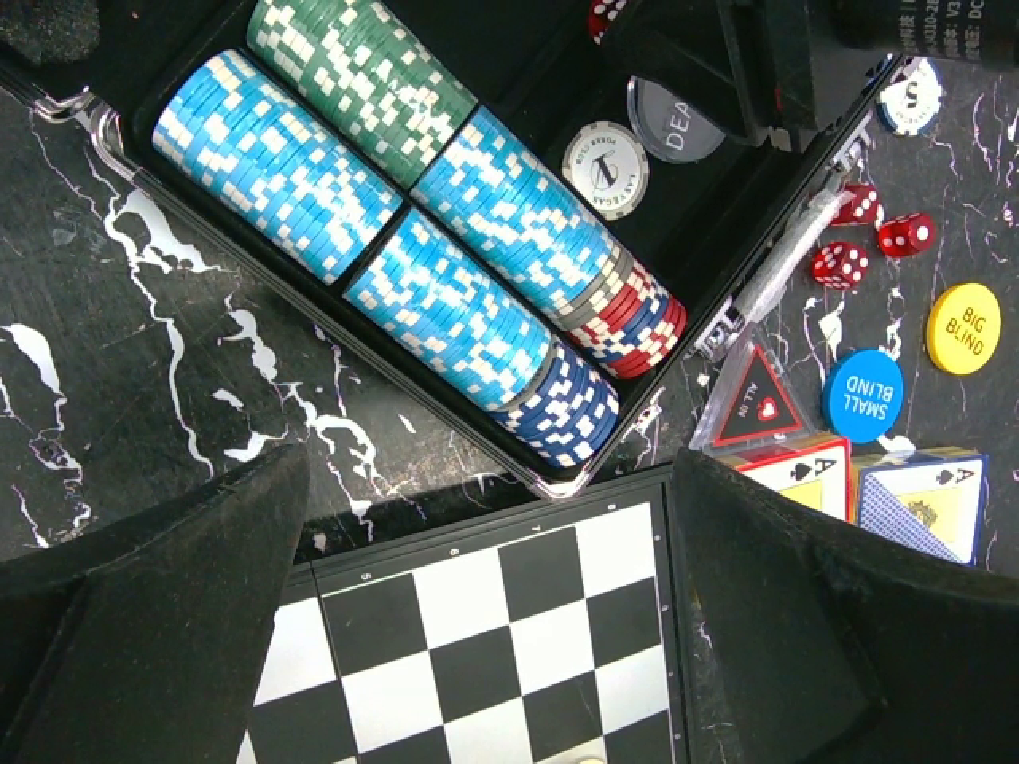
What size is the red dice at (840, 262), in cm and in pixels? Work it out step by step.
Physical span: about 2.2 cm
Edge pixels: (840, 242), (840, 288)
Span in the image = 288 - 242 = 46 px
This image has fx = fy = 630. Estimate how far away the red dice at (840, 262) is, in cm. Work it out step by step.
Depth = focal length * physical span / span in the image = 630 * 2.2 / 46 = 30.1 cm
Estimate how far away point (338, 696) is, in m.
0.243
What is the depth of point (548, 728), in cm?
27.6
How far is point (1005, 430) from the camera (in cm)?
37.0
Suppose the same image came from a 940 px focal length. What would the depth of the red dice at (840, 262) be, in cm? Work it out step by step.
Depth = focal length * physical span / span in the image = 940 * 2.2 / 46 = 45.0 cm
